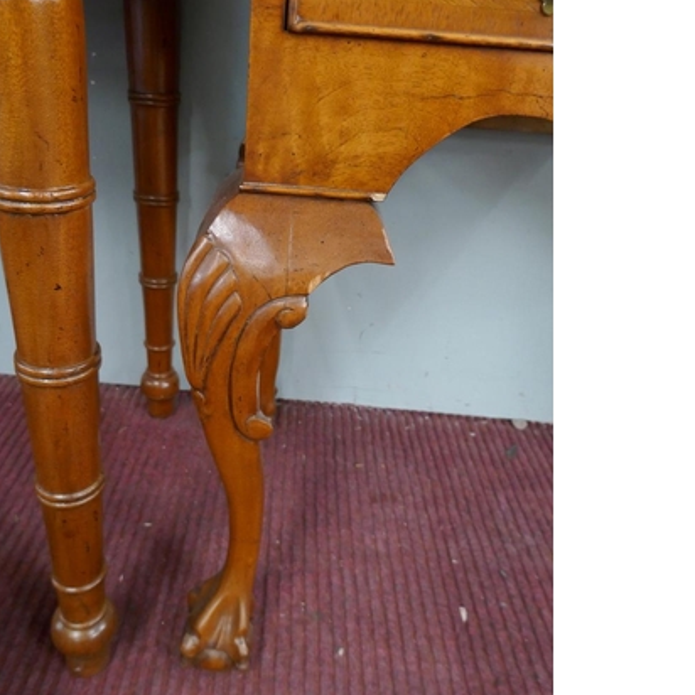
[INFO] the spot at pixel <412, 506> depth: 1.183 m.
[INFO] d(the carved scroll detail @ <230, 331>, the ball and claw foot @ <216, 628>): 0.282 m.
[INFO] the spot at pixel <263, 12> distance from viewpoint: 0.747 m.
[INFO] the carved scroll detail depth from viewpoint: 0.827 m.
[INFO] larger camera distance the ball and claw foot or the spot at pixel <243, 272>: The ball and claw foot.
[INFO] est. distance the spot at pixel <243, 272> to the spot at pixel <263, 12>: 0.185 m.
